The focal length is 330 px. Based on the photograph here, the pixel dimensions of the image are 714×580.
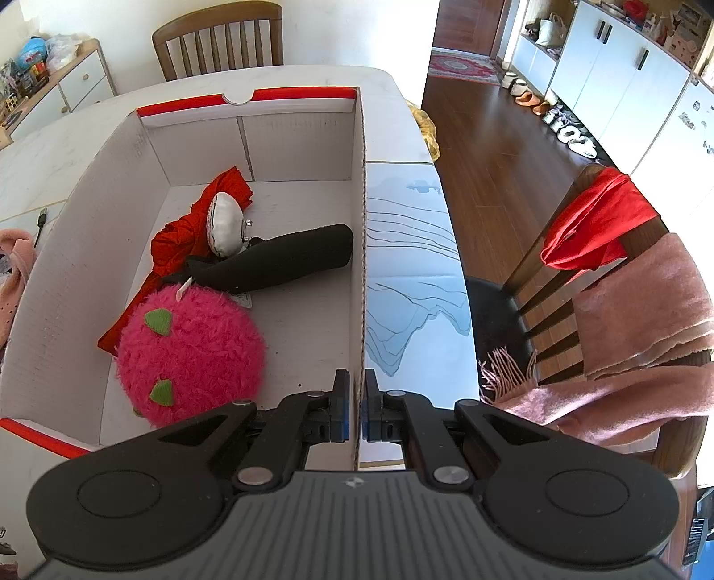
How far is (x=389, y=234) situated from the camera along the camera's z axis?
0.29 metres

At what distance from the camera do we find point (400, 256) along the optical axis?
277 mm

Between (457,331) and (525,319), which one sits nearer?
(457,331)

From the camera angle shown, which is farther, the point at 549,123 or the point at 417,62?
the point at 549,123

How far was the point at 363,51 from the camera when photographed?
0.99 meters

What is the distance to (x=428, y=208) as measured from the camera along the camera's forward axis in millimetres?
306

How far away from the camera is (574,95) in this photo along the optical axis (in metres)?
1.52

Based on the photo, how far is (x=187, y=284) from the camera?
0.18m

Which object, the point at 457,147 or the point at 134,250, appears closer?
the point at 134,250

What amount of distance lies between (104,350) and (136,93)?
532 mm

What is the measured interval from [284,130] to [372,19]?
1034 mm

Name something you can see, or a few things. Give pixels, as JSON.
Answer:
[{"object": "box wall", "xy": [362, 250]}]

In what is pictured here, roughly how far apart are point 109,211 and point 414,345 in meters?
0.27

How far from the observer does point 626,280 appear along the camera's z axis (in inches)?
12.87

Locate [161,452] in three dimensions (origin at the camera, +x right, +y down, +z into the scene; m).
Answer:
(-0.039, 0.032, 0.054)

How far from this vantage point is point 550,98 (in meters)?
1.77

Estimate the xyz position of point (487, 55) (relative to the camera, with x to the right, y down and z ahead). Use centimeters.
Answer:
(117.7, -213.7, 220.8)

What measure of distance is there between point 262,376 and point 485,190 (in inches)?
56.06
